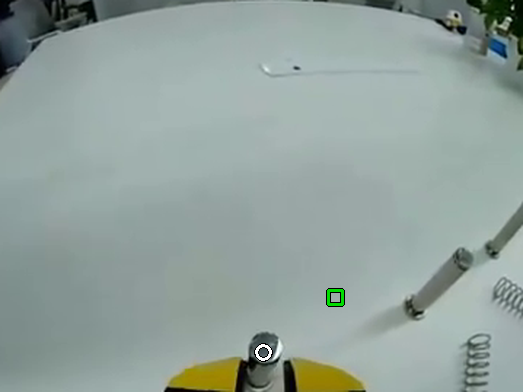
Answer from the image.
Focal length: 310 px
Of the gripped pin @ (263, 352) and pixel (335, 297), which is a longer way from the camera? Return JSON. {"result": "pixel (335, 297)"}
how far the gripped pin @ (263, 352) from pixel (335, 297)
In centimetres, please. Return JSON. {"result_cm": 8.8}
